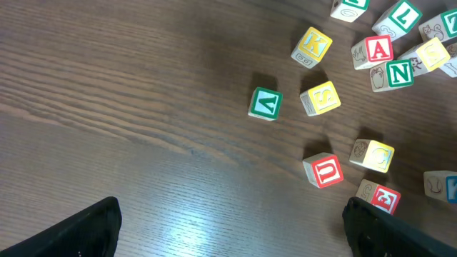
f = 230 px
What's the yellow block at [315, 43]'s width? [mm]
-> 30 mm
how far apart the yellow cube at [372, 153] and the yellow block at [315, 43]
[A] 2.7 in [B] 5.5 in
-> [B]
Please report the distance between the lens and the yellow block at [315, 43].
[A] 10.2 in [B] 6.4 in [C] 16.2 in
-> [A]
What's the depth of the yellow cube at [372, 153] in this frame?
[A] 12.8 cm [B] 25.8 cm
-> [B]
